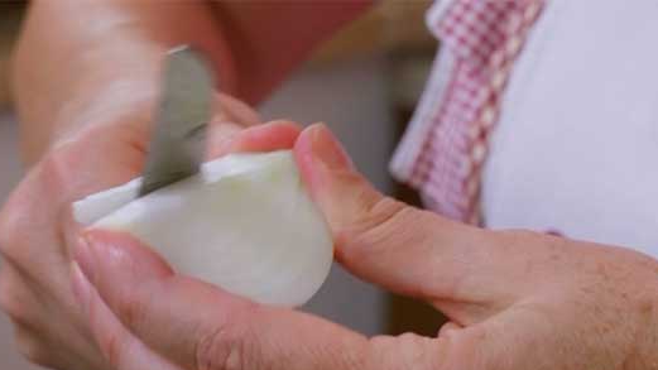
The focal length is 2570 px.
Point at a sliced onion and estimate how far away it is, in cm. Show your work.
Location: (227, 225)
Endpoints: (76, 202), (331, 245)
Size in the image = √((331 - 76)² + (245 - 202)²) = 259 px
Real size ≈ 7.4 cm
Distance from the camera = focal length · real size / size in the image = 2570 · 7.4 / 259 = 73.4 cm
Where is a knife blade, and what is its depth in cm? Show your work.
Location: (179, 120)
Endpoints: (164, 186), (195, 49)
Size in the image = √((195 - 164)² + (186 - 49)²) = 140 px
Real size ≈ 3.9 cm
Distance from the camera = focal length · real size / size in the image = 2570 · 3.9 / 140 = 71.6 cm
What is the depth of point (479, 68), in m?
1.017
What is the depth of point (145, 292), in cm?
72.7
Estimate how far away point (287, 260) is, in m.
0.735
